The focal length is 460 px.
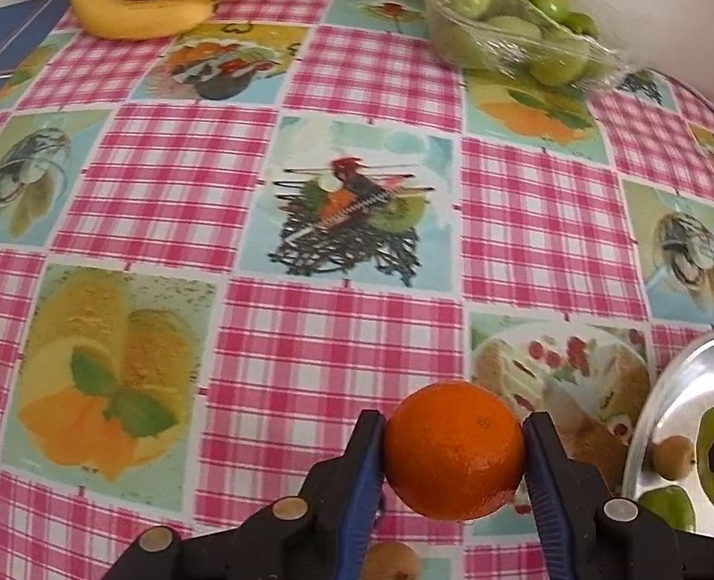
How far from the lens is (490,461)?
94 mm

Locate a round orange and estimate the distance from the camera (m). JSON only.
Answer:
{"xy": [453, 450], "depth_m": 0.094}

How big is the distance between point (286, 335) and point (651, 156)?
30.9 cm

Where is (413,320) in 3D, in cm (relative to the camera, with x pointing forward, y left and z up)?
(22.7, -2.8, -1.5)

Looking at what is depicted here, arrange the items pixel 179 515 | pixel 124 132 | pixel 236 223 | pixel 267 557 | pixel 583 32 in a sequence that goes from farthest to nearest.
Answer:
pixel 583 32, pixel 124 132, pixel 236 223, pixel 179 515, pixel 267 557

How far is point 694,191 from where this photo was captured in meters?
0.293

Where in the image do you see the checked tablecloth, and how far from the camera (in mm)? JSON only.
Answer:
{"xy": [181, 180], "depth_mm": 256}

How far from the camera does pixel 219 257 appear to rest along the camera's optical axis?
236 mm

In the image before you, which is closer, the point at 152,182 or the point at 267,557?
the point at 267,557

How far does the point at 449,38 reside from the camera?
30.0 cm

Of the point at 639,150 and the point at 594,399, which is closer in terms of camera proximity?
the point at 594,399

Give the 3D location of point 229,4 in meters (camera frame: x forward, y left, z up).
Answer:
(0.355, 0.131, 0.260)

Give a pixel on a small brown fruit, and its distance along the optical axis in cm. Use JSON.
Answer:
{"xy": [391, 569], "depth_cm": 15.4}

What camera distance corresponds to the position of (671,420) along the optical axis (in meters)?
0.207

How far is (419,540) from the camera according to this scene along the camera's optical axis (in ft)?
0.588

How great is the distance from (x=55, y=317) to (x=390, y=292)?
0.612 feet

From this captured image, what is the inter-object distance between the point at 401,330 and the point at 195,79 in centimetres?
23.7

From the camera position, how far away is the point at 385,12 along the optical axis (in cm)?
36.1

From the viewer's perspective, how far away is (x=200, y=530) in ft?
0.573

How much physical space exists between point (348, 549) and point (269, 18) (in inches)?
15.71
